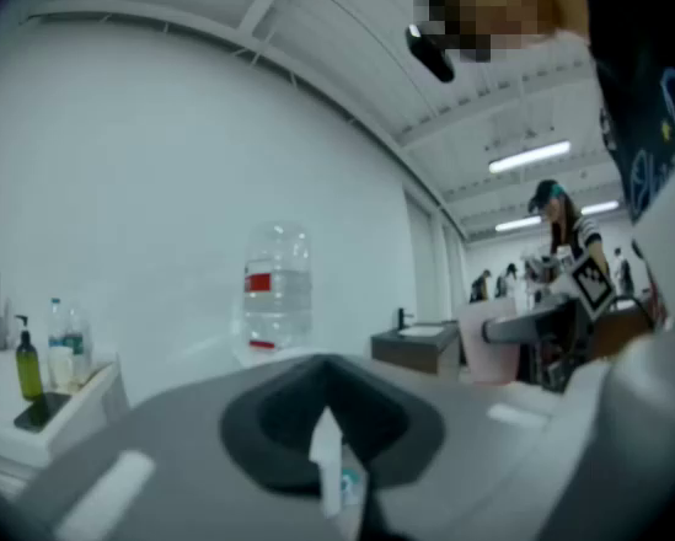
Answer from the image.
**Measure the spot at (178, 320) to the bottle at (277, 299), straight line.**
Around 0.403 m.

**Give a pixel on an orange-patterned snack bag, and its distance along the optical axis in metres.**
Not in the image.

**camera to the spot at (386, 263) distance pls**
Around 1.579 m.

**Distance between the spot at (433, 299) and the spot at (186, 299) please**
Around 3.292 m.

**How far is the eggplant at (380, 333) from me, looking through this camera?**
Not in view.

